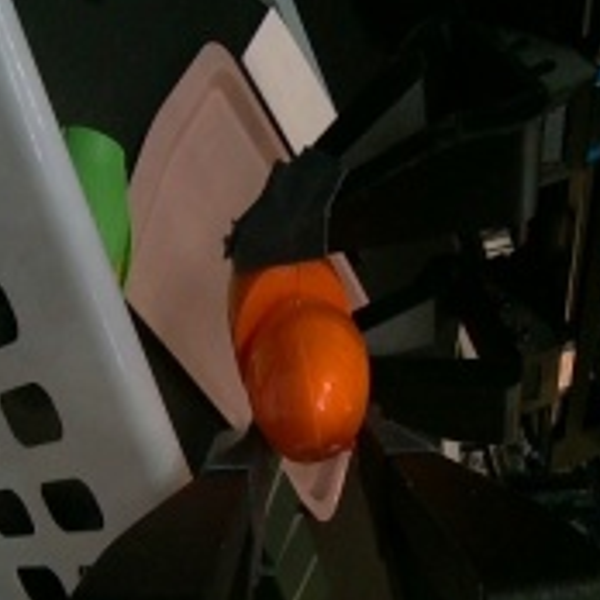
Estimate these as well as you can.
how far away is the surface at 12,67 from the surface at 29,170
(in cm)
2 cm

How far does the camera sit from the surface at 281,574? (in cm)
29 cm

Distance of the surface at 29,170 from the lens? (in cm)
13 cm

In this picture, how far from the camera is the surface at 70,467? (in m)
0.16 m

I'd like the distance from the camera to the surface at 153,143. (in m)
0.29 m

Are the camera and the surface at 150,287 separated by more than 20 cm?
Yes

